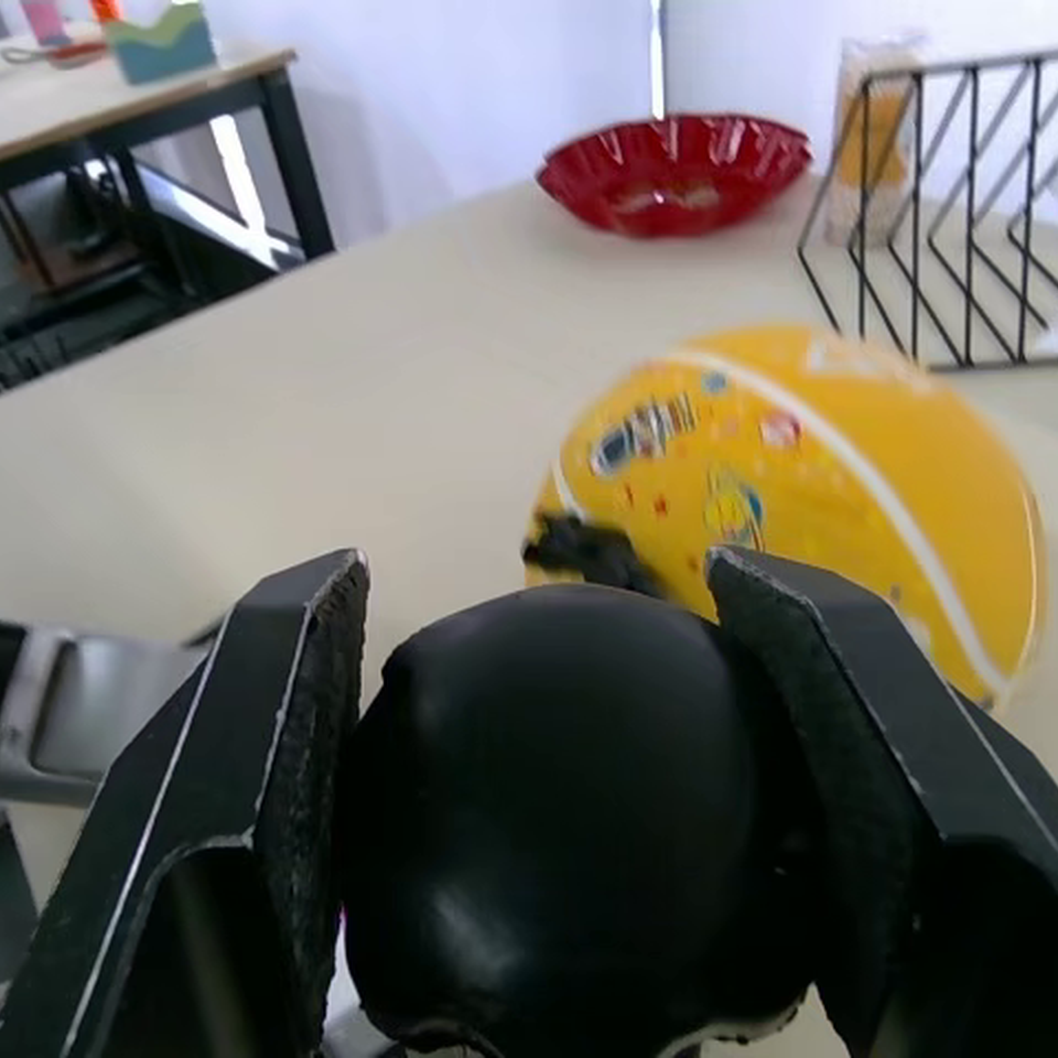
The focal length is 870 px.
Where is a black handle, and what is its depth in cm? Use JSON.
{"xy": [558, 849], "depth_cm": 6.7}
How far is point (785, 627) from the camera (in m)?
0.08
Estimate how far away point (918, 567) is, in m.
0.24
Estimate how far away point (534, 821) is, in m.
0.07
